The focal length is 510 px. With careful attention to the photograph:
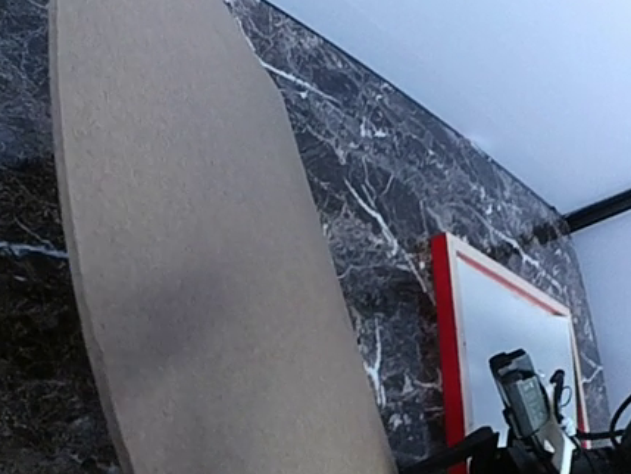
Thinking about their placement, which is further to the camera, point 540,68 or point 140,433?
point 540,68

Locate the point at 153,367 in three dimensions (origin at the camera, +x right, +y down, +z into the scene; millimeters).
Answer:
(-29, 22, 84)

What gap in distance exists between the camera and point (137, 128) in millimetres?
107

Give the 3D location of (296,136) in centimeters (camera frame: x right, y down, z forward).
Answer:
(-1.6, -8.3, 41.1)

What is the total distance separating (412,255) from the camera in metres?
0.468

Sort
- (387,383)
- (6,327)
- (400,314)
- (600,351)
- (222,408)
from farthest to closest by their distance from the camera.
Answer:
(600,351) > (400,314) > (387,383) > (6,327) > (222,408)

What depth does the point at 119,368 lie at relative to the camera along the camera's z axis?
0.073 meters

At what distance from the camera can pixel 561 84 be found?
607mm

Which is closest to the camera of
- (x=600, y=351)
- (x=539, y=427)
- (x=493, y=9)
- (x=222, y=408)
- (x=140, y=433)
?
(x=140, y=433)

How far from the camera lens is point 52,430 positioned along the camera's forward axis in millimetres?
205

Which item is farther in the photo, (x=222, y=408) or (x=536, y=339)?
(x=536, y=339)

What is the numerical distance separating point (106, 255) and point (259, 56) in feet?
1.223

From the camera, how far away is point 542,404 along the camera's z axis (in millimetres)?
286

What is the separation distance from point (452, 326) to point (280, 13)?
34.0cm

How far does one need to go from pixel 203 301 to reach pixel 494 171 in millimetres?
663

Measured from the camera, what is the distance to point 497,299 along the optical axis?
54.2cm

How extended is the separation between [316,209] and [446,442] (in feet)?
0.744

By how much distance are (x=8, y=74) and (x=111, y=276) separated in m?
0.245

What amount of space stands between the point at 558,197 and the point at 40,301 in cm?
89.9

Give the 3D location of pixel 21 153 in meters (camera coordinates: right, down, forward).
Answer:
(-0.161, -0.045, 0.242)

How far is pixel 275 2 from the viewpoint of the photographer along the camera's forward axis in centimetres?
48.2

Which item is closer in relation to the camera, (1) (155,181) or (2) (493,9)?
(1) (155,181)

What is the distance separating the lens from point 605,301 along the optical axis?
2.879 feet
